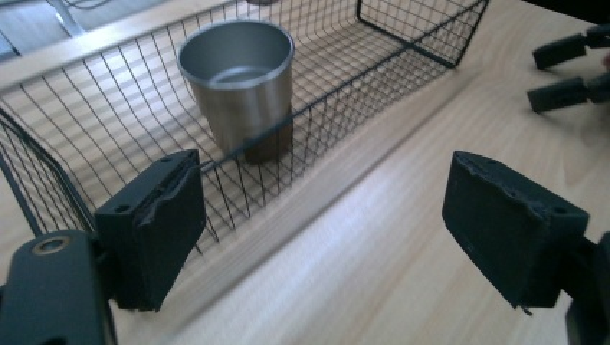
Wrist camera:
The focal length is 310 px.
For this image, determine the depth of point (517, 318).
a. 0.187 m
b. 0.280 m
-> a.
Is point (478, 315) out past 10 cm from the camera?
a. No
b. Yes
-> b.
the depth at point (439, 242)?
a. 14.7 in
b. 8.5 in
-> b.
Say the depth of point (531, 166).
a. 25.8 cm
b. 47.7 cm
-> a.
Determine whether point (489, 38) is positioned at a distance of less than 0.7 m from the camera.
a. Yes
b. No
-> a.
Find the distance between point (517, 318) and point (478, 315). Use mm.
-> 23 mm.
